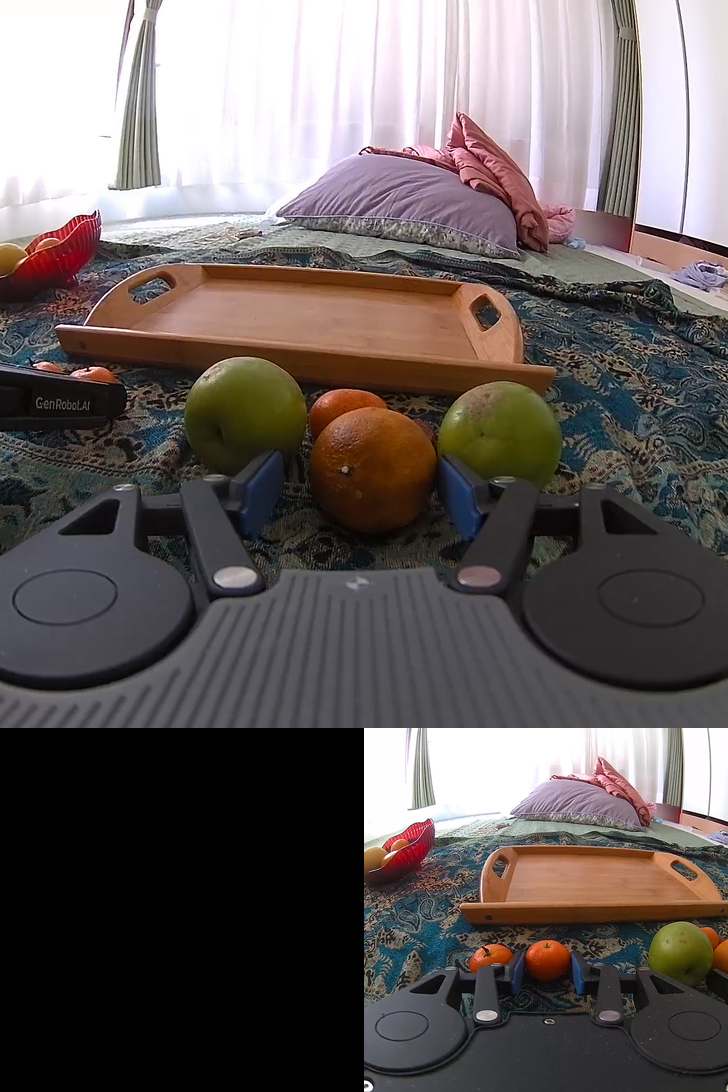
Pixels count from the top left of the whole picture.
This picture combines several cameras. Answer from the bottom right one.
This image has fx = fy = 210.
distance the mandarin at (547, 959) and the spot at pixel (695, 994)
About 94 millimeters
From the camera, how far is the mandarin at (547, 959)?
About 136 millimeters
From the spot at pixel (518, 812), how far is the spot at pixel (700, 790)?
About 1376 millimeters
